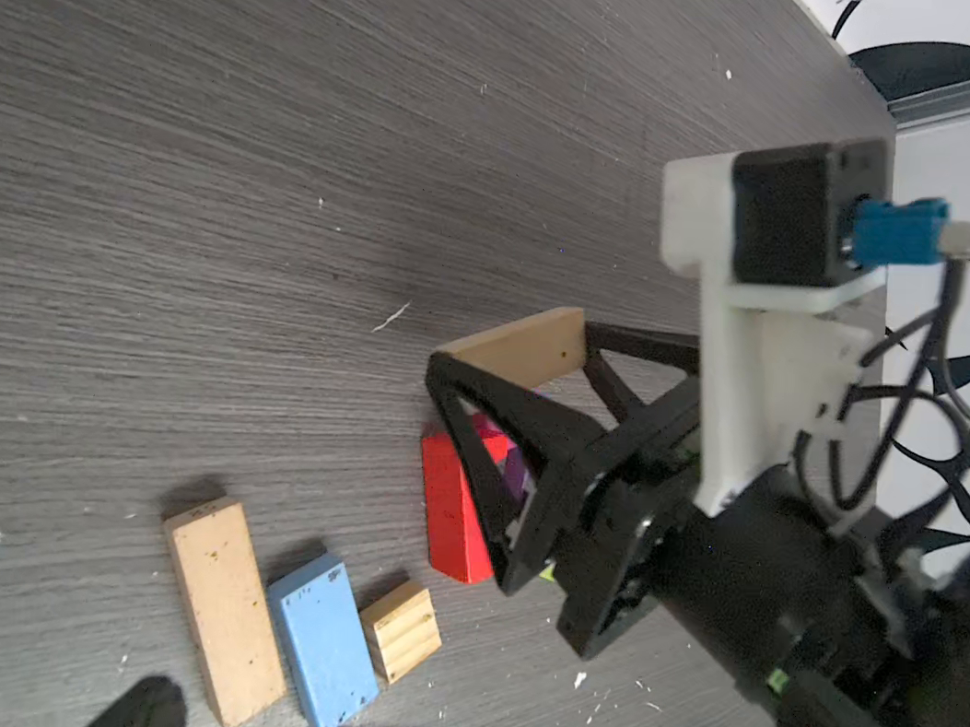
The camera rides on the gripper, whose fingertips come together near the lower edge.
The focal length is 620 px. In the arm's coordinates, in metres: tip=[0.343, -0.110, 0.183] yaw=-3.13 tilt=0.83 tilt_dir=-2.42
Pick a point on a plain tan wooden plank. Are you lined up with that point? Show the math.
Plain tan wooden plank: at (207, 533)
Where the gripper would land if lowered straight down: (176, 532)
Gap right in the picture ≈ 0.010 m
Gap up in the picture ≈ -0.002 m
Picture right, in the arm's axes = (cos(yaw), sin(yaw)) = (cos(-3.13), sin(-3.13)) = (-1.000, -0.012)
Picture up, in the arm's axes = (-sin(yaw), cos(yaw)) = (0.012, -1.000)
Move = gap right * picture right + gap up * picture up = 0.010 * (-1.000, -0.012) + (-0.002) * (0.012, -1.000) = (-0.010, 0.002) m
New position = tip + move = (0.343, -0.110) + (-0.010, 0.002) = (0.333, -0.108) m
Length of the move = sqrt((-0.010)^2 + 0.002^2) = 0.010 m
Lined up (within 0.02 m)? 0.010 < 0.02, so yes
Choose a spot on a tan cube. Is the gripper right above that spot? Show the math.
Tan cube: at (398, 621)
Where the gripper would land if lowered straight down: (176, 532)
Gap right in the picture ≈ 0.092 m
Gap up in the picture ≈ -0.050 m
Picture right, in the arm's axes = (cos(yaw), sin(yaw)) = (cos(-3.13), sin(-3.13)) = (-1.000, -0.012)
Picture up, in the arm's axes = (-sin(yaw), cos(yaw)) = (0.012, -1.000)
Move = gap right * picture right + gap up * picture up = 0.092 * (-1.000, -0.012) + (-0.050) * (0.012, -1.000) = (-0.093, 0.049) m
New position = tip + move = (0.343, -0.110) + (-0.093, 0.049) = (0.250, -0.061) m
Length of the move = sqrt((-0.093)^2 + 0.049^2) = 0.105 m
Lined up (within 0.02 m)? 0.105 >= 0.02, so no
